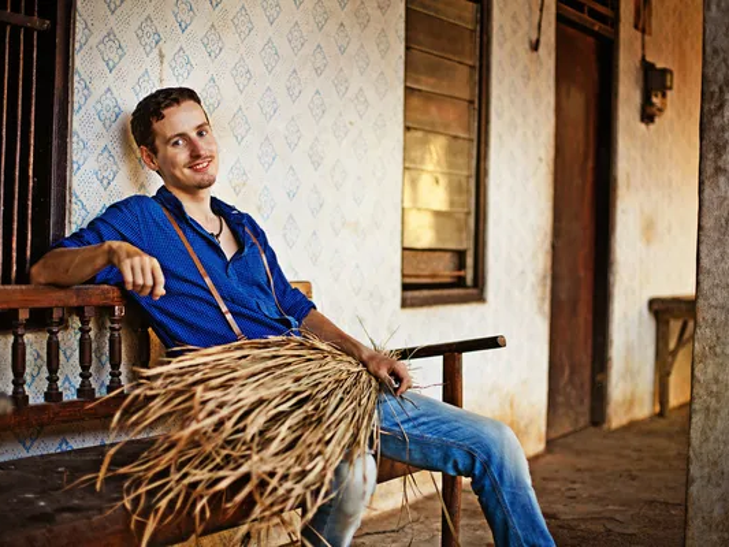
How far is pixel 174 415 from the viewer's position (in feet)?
6.22

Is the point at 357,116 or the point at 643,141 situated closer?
the point at 357,116

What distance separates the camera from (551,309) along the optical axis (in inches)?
200

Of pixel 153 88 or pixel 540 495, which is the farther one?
pixel 540 495

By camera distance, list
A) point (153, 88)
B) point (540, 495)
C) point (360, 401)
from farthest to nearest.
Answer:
1. point (540, 495)
2. point (153, 88)
3. point (360, 401)

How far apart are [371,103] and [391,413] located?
5.17 ft

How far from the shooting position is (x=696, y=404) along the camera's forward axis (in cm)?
266

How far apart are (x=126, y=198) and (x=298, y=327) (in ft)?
2.07

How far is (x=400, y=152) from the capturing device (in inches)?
144

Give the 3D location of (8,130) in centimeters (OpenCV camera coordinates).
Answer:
(-93, -37, 227)

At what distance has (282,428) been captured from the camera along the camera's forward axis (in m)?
1.82

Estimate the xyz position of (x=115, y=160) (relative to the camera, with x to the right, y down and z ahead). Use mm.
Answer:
(-722, -327, 2521)

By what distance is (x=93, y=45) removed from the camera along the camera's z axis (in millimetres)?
2434

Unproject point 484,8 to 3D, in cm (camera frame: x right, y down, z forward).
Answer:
(57, -126, 415)

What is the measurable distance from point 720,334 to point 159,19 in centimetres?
193

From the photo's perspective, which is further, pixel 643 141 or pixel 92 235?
pixel 643 141

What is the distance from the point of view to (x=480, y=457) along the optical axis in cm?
222

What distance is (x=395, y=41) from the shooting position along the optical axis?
142 inches

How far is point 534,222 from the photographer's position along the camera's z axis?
15.2 feet

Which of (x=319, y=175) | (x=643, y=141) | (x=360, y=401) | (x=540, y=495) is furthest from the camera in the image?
(x=643, y=141)

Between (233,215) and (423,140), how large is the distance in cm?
152

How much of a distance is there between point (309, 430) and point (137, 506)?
39cm

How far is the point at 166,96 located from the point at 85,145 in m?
0.26
